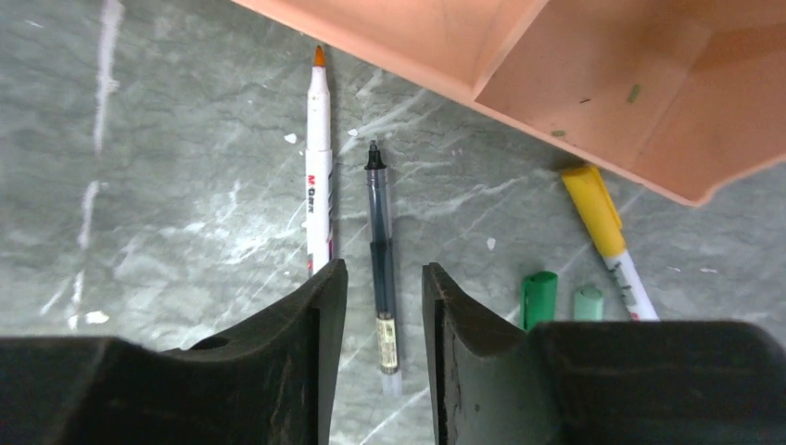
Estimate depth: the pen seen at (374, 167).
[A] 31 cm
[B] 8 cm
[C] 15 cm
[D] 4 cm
[C]
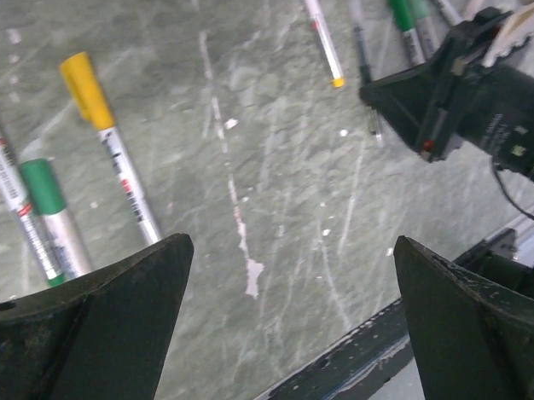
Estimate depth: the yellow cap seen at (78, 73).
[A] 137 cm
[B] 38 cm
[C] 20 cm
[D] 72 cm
[C]
